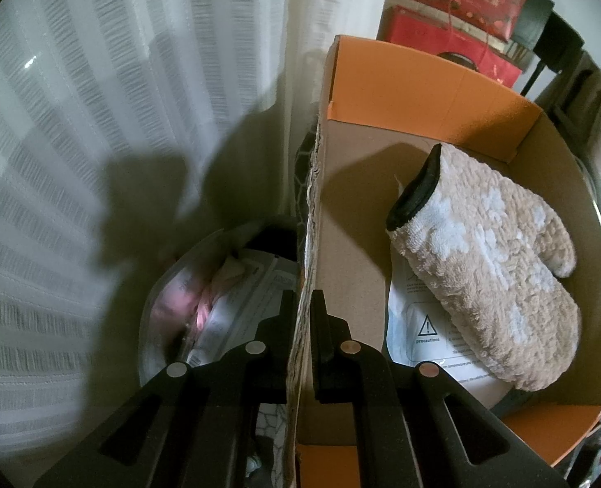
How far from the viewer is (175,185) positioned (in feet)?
0.763

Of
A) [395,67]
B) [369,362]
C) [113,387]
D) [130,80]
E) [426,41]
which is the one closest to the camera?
[369,362]

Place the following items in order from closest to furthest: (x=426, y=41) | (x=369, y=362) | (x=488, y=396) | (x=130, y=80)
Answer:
(x=369, y=362) → (x=130, y=80) → (x=488, y=396) → (x=426, y=41)

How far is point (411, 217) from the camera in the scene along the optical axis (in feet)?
0.431

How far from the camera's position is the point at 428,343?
0.150m

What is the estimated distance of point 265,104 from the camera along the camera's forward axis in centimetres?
23.2

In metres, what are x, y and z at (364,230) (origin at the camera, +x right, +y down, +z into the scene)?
(0.048, -0.010, 0.185)

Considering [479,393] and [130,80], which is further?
[479,393]

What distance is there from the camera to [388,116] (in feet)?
0.694

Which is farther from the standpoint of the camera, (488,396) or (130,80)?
(488,396)

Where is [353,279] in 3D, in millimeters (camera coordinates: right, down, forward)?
(37, 25, 171)

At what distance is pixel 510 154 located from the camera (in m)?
0.211

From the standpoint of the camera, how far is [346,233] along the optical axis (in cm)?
18.4

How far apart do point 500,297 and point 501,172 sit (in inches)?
7.39

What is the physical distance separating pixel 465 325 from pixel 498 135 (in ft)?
0.714

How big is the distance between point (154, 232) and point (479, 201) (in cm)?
31.4

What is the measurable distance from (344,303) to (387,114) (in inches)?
7.04

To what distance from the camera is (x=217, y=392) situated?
0.204 feet

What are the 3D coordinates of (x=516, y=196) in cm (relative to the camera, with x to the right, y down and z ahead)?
(19.0, -4.0, 15.9)

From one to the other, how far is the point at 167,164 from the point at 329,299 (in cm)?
18.3

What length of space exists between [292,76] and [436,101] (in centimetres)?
14.7

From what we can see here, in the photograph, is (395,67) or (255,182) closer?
(395,67)

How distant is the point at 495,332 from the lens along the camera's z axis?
0.115 m
